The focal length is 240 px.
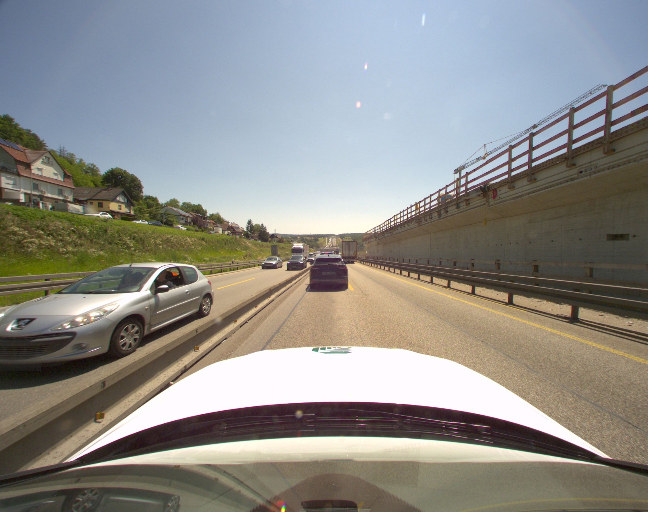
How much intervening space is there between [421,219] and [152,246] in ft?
115

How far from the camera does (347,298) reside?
8662 mm

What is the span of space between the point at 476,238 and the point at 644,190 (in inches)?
340

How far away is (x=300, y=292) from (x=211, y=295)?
4131mm

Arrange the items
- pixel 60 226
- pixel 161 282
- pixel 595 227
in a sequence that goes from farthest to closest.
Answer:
pixel 60 226
pixel 595 227
pixel 161 282

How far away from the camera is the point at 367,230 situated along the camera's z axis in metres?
52.8

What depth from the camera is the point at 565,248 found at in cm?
963

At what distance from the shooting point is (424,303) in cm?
749

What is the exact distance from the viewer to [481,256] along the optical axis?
1524 cm

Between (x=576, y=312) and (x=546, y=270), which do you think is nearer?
(x=576, y=312)

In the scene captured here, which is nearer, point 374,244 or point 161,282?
point 161,282

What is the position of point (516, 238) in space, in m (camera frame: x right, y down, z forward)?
(9.42, -0.81, 12.14)

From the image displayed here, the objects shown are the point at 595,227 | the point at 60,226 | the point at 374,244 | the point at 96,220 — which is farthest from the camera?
the point at 374,244

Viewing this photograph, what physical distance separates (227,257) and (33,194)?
3400 centimetres

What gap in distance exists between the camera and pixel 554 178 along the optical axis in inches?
355

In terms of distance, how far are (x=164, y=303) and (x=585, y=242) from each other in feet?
43.6

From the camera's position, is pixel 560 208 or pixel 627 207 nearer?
pixel 627 207

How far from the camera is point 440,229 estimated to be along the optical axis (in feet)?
67.1

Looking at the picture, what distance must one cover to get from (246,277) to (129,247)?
1942cm

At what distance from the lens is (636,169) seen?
266 inches

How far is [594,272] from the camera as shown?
854cm

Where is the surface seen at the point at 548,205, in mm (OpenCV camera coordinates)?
(9216, -2044, 10171)

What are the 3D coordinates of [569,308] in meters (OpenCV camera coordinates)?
(6.83, 1.50, 6.88)
